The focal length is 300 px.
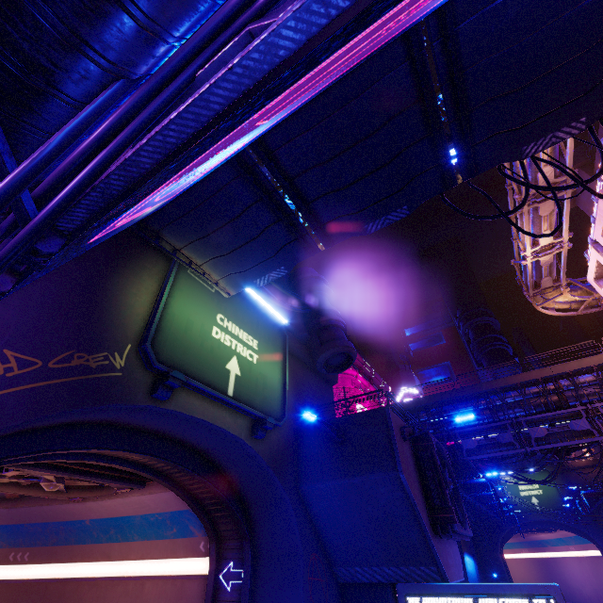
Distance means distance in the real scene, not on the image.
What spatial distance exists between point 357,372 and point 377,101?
47600 mm

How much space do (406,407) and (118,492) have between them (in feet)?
75.1

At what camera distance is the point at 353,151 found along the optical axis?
296 inches

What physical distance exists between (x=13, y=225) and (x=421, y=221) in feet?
270

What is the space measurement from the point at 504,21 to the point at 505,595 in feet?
52.4

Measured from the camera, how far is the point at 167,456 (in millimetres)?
11969

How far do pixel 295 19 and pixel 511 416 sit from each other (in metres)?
31.5

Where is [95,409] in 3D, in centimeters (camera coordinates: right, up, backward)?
(-563, -295, -825)

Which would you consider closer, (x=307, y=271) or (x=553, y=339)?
(x=307, y=271)

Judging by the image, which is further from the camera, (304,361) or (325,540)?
(304,361)

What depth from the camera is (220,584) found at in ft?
45.5

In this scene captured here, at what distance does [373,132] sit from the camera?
23.7 feet

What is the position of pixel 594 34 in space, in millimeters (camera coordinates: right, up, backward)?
(5765, 5264, -5941)

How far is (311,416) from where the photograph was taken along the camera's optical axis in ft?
41.6

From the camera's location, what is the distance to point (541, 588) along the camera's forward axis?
969cm

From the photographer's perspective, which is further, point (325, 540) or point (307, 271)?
point (307, 271)

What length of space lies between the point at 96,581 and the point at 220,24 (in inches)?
1010

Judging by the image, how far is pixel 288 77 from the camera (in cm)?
251

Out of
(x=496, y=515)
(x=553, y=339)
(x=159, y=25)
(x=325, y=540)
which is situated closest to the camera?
(x=159, y=25)

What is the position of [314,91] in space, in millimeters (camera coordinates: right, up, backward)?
(206, 3398, -4887)

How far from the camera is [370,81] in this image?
6371 millimetres

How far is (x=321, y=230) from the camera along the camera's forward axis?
29.8 ft

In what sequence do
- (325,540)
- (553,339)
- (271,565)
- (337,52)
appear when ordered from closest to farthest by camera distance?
(337,52) → (271,565) → (325,540) → (553,339)
